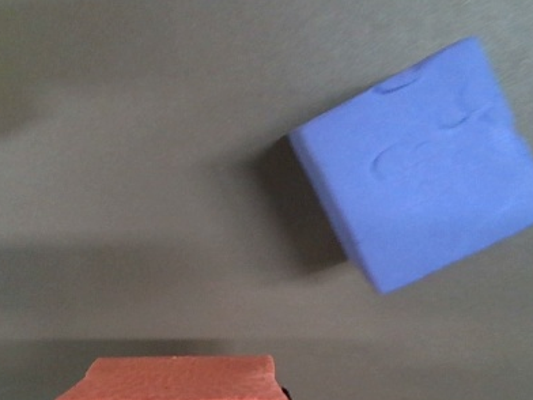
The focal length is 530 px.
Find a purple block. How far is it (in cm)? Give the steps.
Position in the image: (423, 174)
Endpoints: (328, 215), (512, 124)
Span in the image = √((512 - 328)² + (215 - 124)²) = 205 px
Physical span ≈ 6.0 cm
Depth = focal length × physical span / span in the image = 530 × 6.0 / 205 = 15.5 cm
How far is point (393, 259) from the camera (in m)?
0.16
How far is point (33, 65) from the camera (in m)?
0.22
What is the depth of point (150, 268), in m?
0.23
